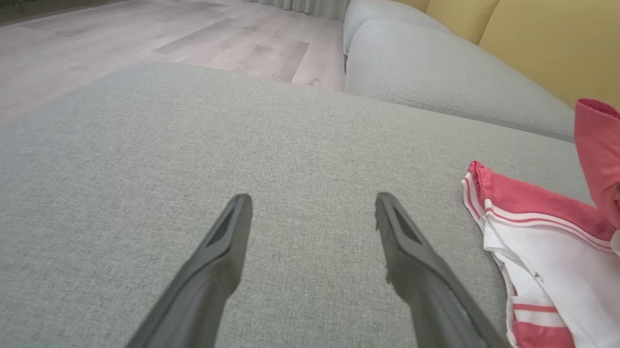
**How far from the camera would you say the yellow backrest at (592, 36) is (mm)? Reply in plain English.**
From the lens, the yellow backrest at (592, 36) is about 837 mm away.

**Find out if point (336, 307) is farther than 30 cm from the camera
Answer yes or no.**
no

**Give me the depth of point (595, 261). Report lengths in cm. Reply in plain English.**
The z-distance from the camera to point (595, 261) is 21.2 cm.

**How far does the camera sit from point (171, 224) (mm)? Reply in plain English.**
The distance between the lens and point (171, 224) is 214 mm.

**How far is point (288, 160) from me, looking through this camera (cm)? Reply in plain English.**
Relative to the camera, point (288, 160) sits at a depth of 28.9 cm.

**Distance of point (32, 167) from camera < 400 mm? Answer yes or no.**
yes

